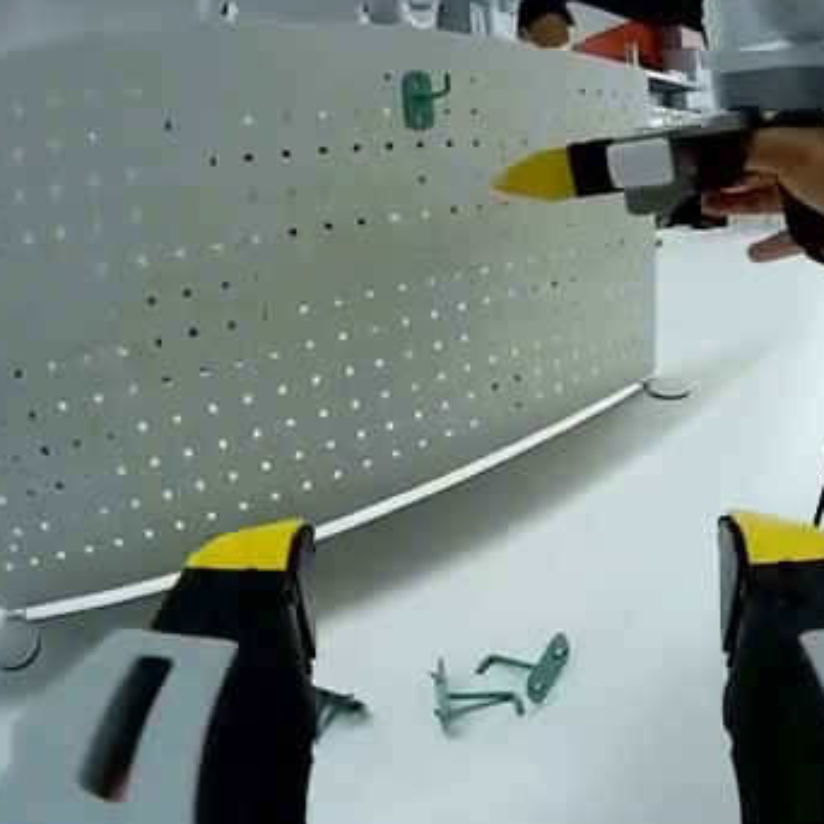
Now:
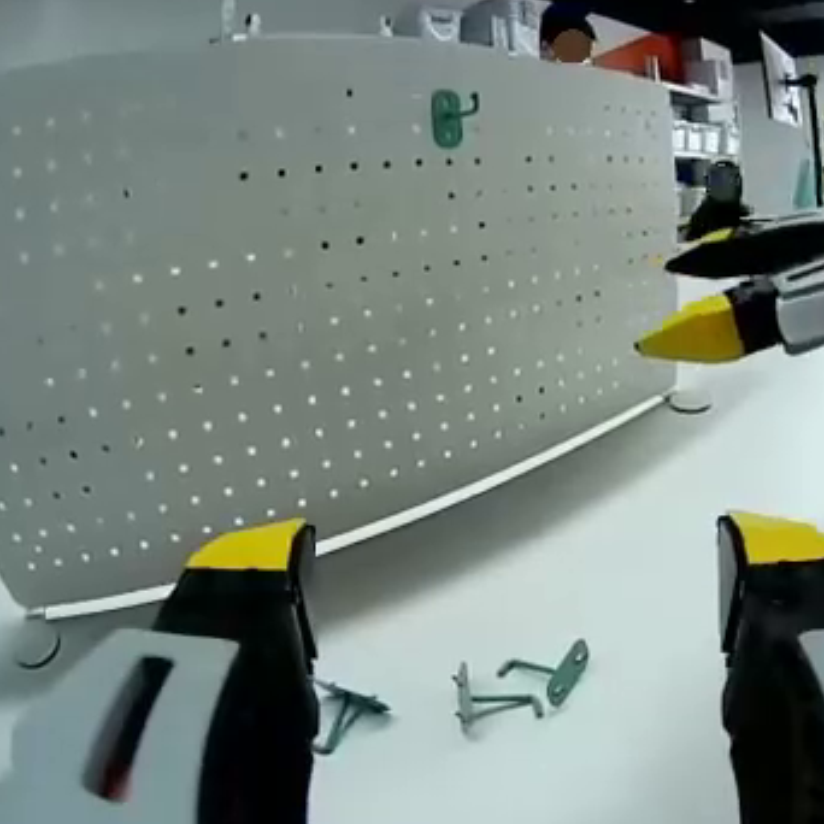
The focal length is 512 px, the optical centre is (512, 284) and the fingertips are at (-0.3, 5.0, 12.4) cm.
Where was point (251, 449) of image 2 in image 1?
[224, 441]
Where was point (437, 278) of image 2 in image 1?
[409, 263]
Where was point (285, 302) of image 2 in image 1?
[256, 290]
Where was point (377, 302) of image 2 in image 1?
[349, 289]
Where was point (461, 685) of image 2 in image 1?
[439, 682]
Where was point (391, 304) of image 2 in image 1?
[363, 291]
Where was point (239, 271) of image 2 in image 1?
[208, 259]
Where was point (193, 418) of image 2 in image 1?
[167, 410]
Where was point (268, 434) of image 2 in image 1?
[242, 426]
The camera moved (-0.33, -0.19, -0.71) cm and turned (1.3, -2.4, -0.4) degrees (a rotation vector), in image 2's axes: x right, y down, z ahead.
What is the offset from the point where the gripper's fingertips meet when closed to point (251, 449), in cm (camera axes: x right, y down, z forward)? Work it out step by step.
In image 1: (224, 441)
Lens distortion: too large to triangulate
Depth by eye: about 30.6 cm
Right of the camera: about -18.0 cm
Down from the camera: about 11.3 cm
From the fingertips = (right, down, depth) - fingertips = (-18.0, 11.3, 30.6) - (-0.3, 5.0, 12.4) = (-17.7, 6.3, 18.2) cm
Would closing now pinch that exact spot? no
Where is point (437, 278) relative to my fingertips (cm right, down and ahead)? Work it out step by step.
In image 1: (409, 263)
Lens distortion: small
With the camera's turn undone = (409, 263) rotated by (-1.3, 2.4, 0.4) degrees = (431, 274)
Disparity in x = 431 - 437 = -6 px, too small to triangulate
Depth by eye: about 38.2 cm
Right of the camera = (x - centre x) * depth / focal length = (437 - 512) * 38.2 / 512 = -5.6 cm
Down from the camera = (y - centre y) * depth / focal length = (278 - 284) * 38.2 / 512 = -0.4 cm
From the fingertips = (right, down, depth) - fingertips = (-5.6, -0.4, 38.2) - (-0.3, 5.0, 12.4) = (-5.3, -5.4, 25.8) cm
Would closing now pinch that exact spot? no
